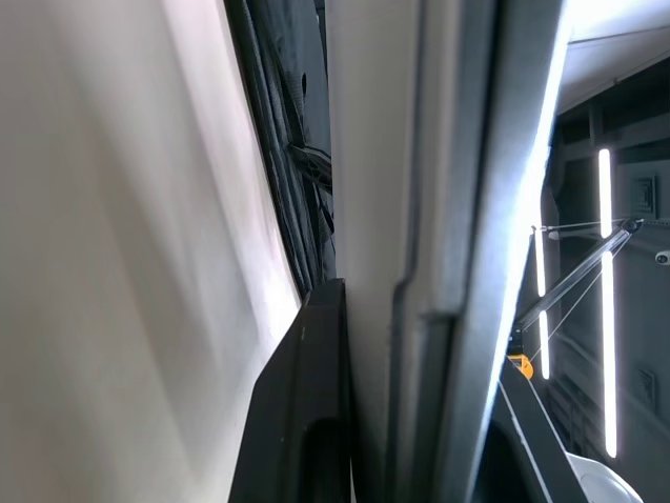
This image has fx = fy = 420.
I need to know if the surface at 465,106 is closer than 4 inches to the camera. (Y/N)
Y
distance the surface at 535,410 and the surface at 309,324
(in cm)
About 3.9 centimeters
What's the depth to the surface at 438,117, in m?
About 0.045 meters
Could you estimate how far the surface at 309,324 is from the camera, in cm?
About 7.1 centimeters
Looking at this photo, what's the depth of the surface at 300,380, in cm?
About 6.4 centimeters
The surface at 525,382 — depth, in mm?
About 68 millimeters
